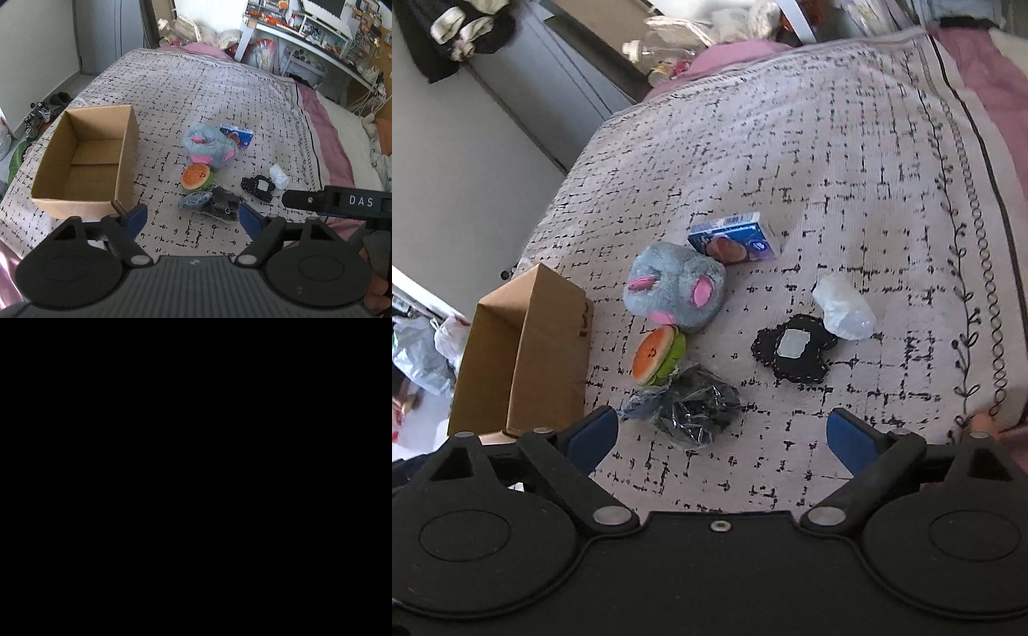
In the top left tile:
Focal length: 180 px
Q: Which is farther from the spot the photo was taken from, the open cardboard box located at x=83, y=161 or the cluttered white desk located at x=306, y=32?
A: The cluttered white desk
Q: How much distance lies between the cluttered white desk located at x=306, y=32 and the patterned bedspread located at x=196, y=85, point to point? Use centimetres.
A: 81.3 cm
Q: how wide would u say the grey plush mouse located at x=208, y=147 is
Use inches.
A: 3.8 in
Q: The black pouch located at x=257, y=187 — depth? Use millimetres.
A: 319 mm
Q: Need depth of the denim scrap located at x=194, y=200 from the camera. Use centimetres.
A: 26.4 cm
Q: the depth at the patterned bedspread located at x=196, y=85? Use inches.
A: 21.6 in
